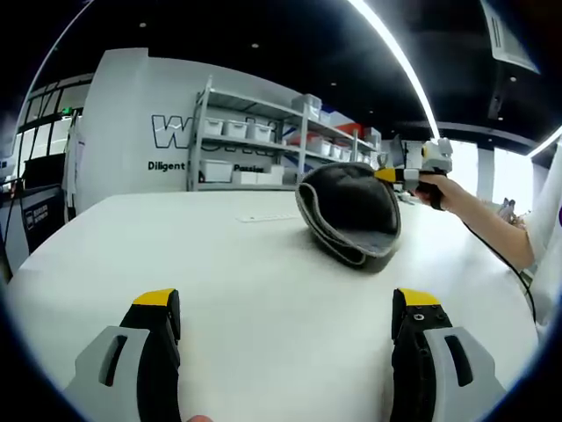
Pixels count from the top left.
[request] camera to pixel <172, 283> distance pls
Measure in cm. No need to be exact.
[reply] Roughly 15 cm from the viewpoint.
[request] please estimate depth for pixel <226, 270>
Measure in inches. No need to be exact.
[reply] It's roughly 8 in from the lens.
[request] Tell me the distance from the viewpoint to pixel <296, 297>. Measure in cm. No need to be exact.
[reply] Roughly 16 cm from the viewpoint.
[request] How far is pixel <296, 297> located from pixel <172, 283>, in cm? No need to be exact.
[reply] I get 12 cm.
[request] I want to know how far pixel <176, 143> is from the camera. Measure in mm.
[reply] Estimated at 2084 mm.
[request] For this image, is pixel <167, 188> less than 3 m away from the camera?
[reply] yes
